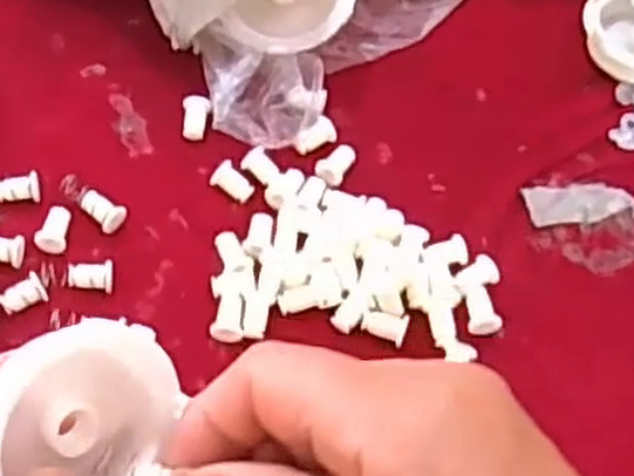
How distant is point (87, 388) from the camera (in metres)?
0.229

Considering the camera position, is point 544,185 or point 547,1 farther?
point 547,1

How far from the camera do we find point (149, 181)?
0.348 metres

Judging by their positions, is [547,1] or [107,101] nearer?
[107,101]

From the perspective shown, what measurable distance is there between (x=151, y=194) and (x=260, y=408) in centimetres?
16.0

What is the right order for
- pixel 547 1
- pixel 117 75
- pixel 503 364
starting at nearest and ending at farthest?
pixel 503 364 → pixel 117 75 → pixel 547 1

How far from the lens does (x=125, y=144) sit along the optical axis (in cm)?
35.5

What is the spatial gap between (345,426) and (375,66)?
23.3 cm

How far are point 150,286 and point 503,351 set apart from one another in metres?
0.130

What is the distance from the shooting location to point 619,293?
1.171 feet

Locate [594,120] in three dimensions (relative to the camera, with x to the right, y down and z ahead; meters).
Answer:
(0.115, -0.050, 0.399)

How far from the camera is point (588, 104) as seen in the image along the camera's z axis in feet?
1.321

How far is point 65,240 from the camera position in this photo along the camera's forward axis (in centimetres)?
32.5

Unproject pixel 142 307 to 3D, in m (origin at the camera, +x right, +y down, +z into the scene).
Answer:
(-0.064, 0.025, 0.320)

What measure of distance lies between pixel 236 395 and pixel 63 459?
0.052m

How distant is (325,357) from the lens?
208 millimetres

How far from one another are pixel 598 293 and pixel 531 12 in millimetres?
146

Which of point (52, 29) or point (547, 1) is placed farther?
point (547, 1)

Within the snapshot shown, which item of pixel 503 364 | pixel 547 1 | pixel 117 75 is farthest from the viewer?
pixel 547 1

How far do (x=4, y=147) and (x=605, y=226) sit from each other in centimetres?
24.1

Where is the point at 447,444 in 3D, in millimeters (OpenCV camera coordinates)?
(26, 42, 187)

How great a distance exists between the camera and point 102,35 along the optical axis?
1.246 feet

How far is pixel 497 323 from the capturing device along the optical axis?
1.101 ft
